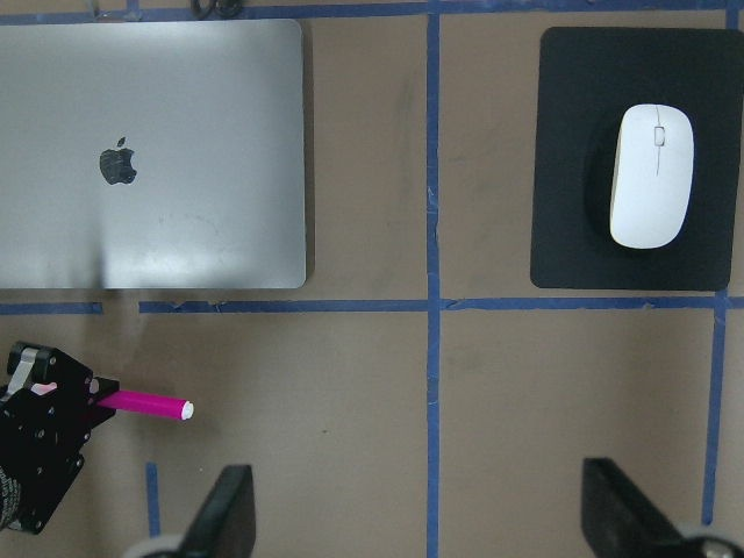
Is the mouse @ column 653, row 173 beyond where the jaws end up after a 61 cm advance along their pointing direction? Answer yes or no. No.
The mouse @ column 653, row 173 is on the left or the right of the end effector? I'm going with right.
